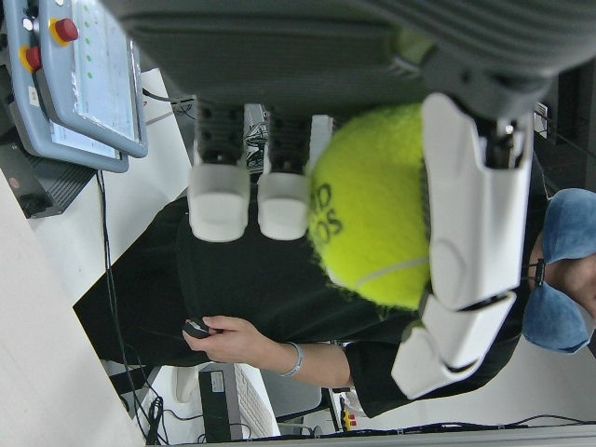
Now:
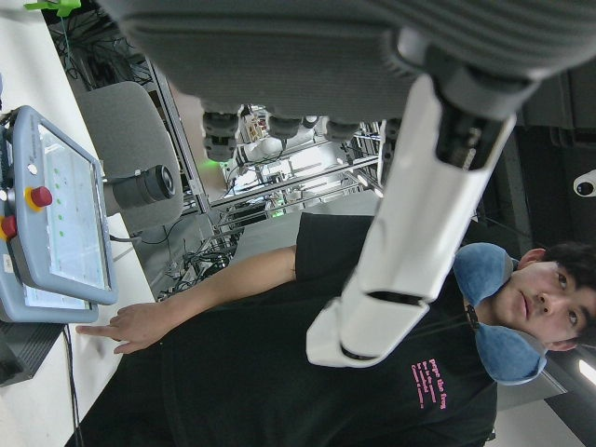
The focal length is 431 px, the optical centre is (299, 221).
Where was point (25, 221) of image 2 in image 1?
[50, 53]
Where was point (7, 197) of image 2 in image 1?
[33, 27]
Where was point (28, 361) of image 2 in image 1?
[57, 198]
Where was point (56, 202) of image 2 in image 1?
[84, 41]
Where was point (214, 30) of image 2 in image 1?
on the gripper
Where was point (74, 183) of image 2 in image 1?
[106, 25]
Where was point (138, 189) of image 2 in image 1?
hidden
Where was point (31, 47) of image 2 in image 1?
out of view
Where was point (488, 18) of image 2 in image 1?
on the gripper
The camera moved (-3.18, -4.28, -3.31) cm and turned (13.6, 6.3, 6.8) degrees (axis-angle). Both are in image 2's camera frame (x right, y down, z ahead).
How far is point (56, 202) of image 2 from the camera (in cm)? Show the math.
In image 1: (84, 41)
Lens distortion: small
Without the rotation = (84, 41) rotated by (-13.6, -6.3, -6.8) degrees = (23, 173)
Parallax in x = 23 - 56 = -33 px
Pixels from centre = 23 - 299 = -276 px
Depth = (focal length * move right - pixels from centre * move ahead) / parallax = (431 * (-3.18) - (-276) * (-3.31)) / (-33) = (-1370.58 - 913.56) / (-33) = -2284.14 / (-33) = 69.2 cm
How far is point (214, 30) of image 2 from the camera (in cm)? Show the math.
In image 1: it moves with the camera, so can't triangulate
Estimated depth ≈ 7.7 cm
